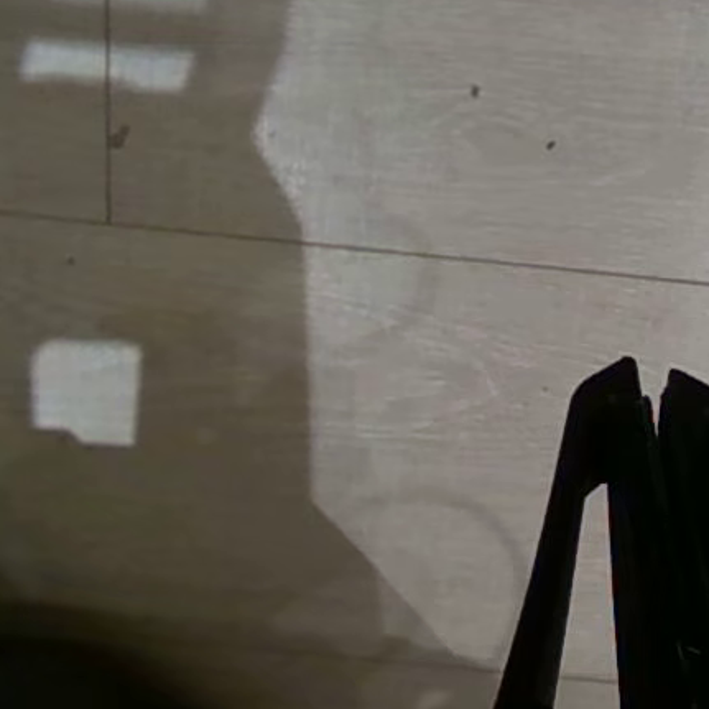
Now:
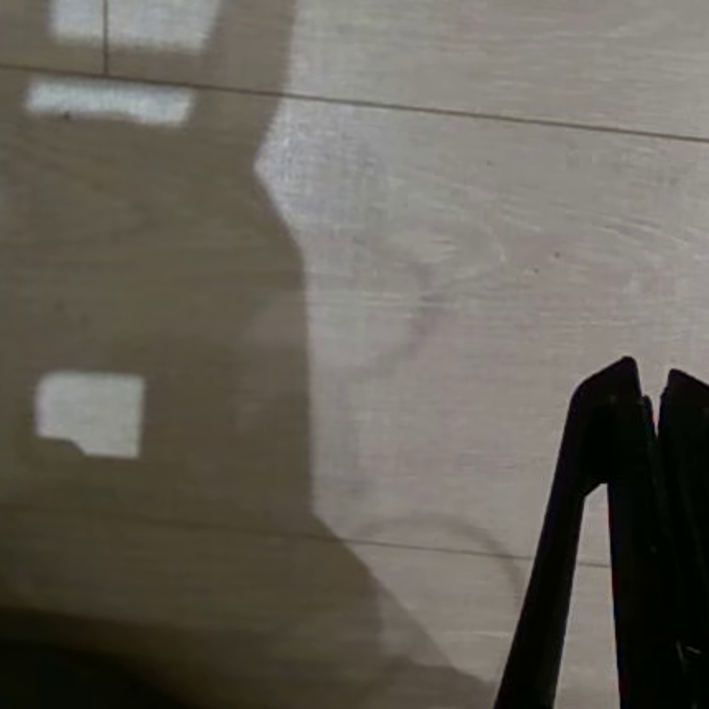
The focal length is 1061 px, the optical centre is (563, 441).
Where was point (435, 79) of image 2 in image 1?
[426, 225]
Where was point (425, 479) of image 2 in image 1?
[418, 598]
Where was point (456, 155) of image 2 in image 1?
[447, 295]
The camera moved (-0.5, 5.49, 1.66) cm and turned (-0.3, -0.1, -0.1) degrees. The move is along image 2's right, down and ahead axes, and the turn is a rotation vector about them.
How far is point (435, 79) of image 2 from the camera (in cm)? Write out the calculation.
Same point in image 1: (426, 225)
Lens distortion: small
Without the rotation = (426, 225) rotated by (0.3, 0.1, 0.1) degrees = (428, 219)
Disparity in y = 219 - 79 = 140 px
Pixels from centre = 219 - 441 = -222 px
Depth = (focal length · move down - pixels from centre · move ahead) / disparity = (1061 · 5.49 - (-222) · 1.66) / 140 = (5824.89 - (-368.52)) / 140 = 6193.41 / 140 = 44.2 cm
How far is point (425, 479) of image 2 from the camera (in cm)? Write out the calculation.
Same point in image 1: (418, 598)
Lens distortion: small
Without the rotation = (418, 598) rotated by (0.3, 0.1, 0.1) degrees = (420, 592)
Disparity in y = 592 - 479 = 113 px
Pixels from centre = 592 - 441 = 151 px
Depth = (focal length · move down - pixels from centre · move ahead) / disparity = (1061 · 5.49 - 151 · 1.66) / 113 = (5824.89 - 250.66) / 113 = 5574.23 / 113 = 49.3 cm
